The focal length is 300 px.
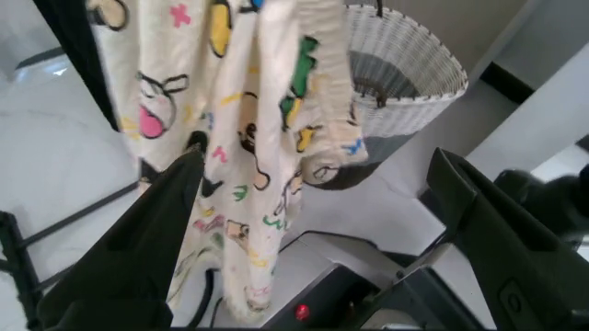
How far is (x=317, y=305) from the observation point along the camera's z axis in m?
0.592

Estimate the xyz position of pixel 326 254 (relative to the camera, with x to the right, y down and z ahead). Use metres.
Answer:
(0.074, 0.187, 0.640)

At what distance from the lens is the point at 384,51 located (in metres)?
0.862

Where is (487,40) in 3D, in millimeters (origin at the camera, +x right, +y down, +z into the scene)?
(758, -491, 1143)

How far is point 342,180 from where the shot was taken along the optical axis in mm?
943

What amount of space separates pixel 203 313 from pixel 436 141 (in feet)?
3.325

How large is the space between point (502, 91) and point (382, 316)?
4.637ft

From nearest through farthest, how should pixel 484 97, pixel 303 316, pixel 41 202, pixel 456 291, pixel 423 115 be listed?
pixel 456 291 < pixel 303 316 < pixel 423 115 < pixel 41 202 < pixel 484 97

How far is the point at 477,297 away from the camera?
15.61 inches

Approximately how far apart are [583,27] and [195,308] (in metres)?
1.582

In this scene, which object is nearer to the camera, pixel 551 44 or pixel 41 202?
pixel 41 202

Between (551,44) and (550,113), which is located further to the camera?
(551,44)

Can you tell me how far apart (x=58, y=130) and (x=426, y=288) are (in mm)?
1196

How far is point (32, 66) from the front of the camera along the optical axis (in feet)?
3.693

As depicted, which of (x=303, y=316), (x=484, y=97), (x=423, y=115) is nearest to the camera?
(x=303, y=316)

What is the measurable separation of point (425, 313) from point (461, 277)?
71 millimetres

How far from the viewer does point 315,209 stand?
3.183ft

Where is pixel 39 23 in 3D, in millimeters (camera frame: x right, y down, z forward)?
(-918, -525, 1080)

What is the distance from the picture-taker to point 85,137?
40.00 inches

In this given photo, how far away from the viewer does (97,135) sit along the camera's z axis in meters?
1.025

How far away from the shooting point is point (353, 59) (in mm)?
907

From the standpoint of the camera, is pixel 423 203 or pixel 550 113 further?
pixel 423 203

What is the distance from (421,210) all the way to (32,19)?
1.521 meters
